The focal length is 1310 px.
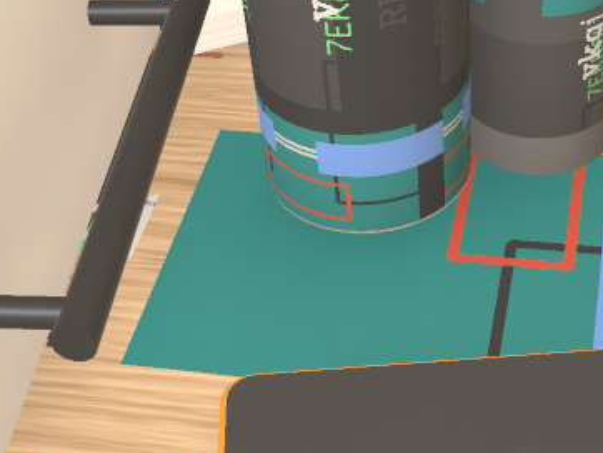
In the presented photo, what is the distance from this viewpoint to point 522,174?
0.423 meters

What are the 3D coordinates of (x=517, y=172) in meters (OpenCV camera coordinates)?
(0.070, -0.018, 0.424)

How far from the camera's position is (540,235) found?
1.315ft

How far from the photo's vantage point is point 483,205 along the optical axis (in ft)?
1.357

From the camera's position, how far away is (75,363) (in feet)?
1.245

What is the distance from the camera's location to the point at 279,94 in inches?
14.99

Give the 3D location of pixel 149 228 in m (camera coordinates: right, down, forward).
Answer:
(-0.049, 0.001, 0.421)

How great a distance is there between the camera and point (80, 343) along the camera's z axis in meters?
0.297

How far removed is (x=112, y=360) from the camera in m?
0.379

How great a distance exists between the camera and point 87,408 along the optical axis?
366mm

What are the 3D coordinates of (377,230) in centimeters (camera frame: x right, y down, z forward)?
(2.3, 0.1, 40.2)

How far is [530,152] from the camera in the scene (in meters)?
0.417
